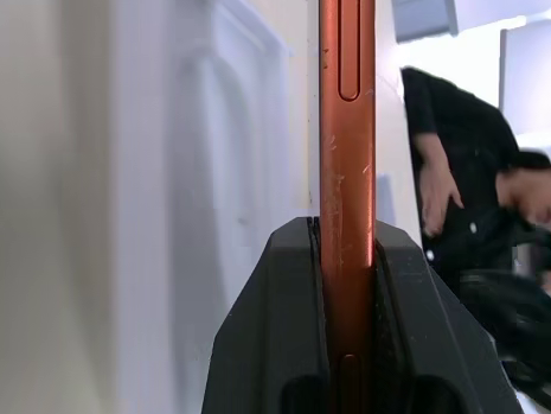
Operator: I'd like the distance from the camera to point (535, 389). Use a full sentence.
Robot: Point (535, 389) appears at a camera distance of 0.211 metres.
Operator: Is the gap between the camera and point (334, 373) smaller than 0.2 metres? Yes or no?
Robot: Yes
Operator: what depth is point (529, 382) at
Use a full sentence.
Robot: The estimated depth of point (529, 382) from the camera is 0.210 metres.
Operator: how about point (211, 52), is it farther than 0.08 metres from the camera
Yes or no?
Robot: Yes
